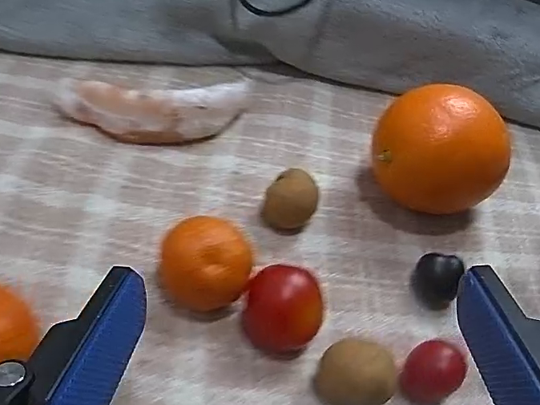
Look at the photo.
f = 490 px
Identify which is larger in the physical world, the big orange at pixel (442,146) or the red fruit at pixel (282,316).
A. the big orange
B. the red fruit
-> A.
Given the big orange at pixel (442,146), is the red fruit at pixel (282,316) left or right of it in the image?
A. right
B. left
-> B.
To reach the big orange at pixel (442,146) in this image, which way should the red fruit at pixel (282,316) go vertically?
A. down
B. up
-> B.
